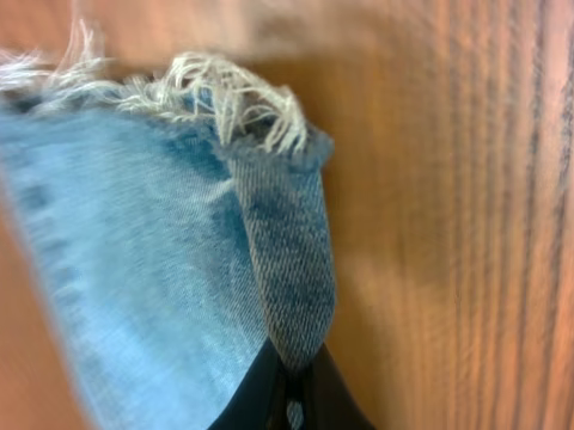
* **direct distance the spot at x=172, y=249–the spot at x=323, y=400 (centimeters):** 9
* **est. distance the spot at x=71, y=47 to the spot at x=403, y=233 (centimeters):** 10
* **the spot at x=191, y=222 camera distance (centimeters):** 12
* **farther from viewpoint the spot at x=403, y=233 vs the spot at x=172, y=249:** spot at x=172, y=249
* **camera-to-spot at x=71, y=47 distance (centimeters):** 10
* **measured depth of the spot at x=516, y=407 (centimeters):** 13
* **the spot at x=323, y=400 depth from viewpoint (centimeters):** 6
